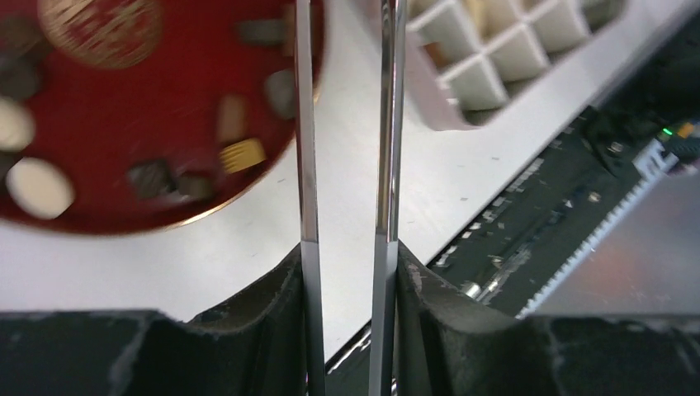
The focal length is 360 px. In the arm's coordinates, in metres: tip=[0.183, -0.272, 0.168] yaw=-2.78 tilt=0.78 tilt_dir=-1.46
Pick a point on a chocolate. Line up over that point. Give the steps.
Chocolate: at (149, 173)
Spot straight below the gripper: (307, 197)
Error right in the image ≈ -0.114 m
Error up in the image ≈ 0.024 m
Image right, in the arm's axes = (cos(yaw), sin(yaw)) = (cos(-2.78), sin(-2.78)) = (-0.935, -0.354)
Image up, in the arm's axes = (-sin(yaw), cos(yaw)) = (0.354, -0.935)
Move = error right × image right + error up × image up = -0.114 × (-0.935, -0.354) + 0.024 × (0.354, -0.935) = (0.115, 0.018) m
Goal = tip + move = (0.183, -0.272) + (0.115, 0.018) = (0.298, -0.254) m
Length of the move = √(0.115² + 0.018²) = 0.116 m
Lined up before the move (within 0.02 m)? 0.116 ≥ 0.02, so no
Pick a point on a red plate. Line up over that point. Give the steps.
Red plate: at (127, 115)
Spot straight below the gripper: (307, 197)
Error right in the image ≈ -0.129 m
Error up in the image ≈ 0.065 m
Image right, in the arm's axes = (cos(yaw), sin(yaw)) = (cos(-2.78), sin(-2.78)) = (-0.935, -0.354)
Image up, in the arm's axes = (-sin(yaw), cos(yaw)) = (0.354, -0.935)
Move = error right × image right + error up × image up = -0.129 × (-0.935, -0.354) + 0.065 × (0.354, -0.935) = (0.144, -0.015) m
Goal = tip + move = (0.183, -0.272) + (0.144, -0.015) = (0.327, -0.287) m
Length of the move = √(0.144² + (-0.015)²) = 0.145 m
Lined up before the move (within 0.02 m)? 0.145 ≥ 0.02, so no
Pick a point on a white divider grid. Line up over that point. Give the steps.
White divider grid: at (502, 39)
Spot straight below the gripper: (307, 197)
Error right in the image ≈ 0.142 m
Error up in the image ≈ 0.122 m
Image right, in the arm's axes = (cos(yaw), sin(yaw)) = (cos(-2.78), sin(-2.78)) = (-0.935, -0.354)
Image up, in the arm's axes = (-sin(yaw), cos(yaw)) = (0.354, -0.935)
Move = error right × image right + error up × image up = 0.142 × (-0.935, -0.354) + 0.122 × (0.354, -0.935) = (-0.090, -0.164) m
Goal = tip + move = (0.183, -0.272) + (-0.090, -0.164) = (0.093, -0.436) m
Length of the move = √((-0.090)² + (-0.164)²) = 0.187 m
Lined up before the move (within 0.02 m)? 0.187 ≥ 0.02, so no
